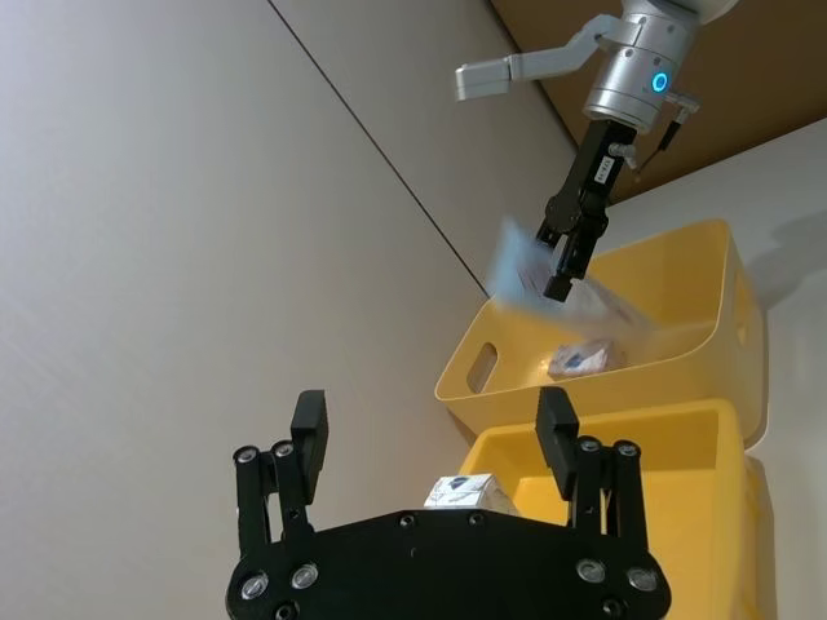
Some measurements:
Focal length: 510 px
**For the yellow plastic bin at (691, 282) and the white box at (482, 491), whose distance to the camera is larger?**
yellow plastic bin

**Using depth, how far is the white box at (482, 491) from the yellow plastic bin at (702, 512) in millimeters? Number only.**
170

